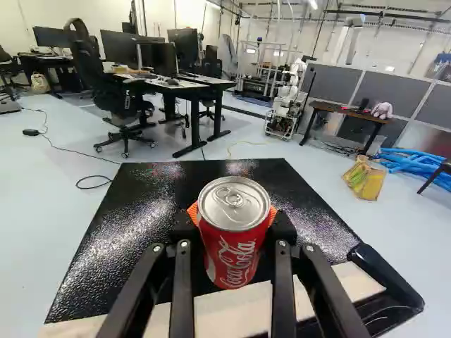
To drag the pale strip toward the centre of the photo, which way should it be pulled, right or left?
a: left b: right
a
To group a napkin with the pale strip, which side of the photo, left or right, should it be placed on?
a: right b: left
a
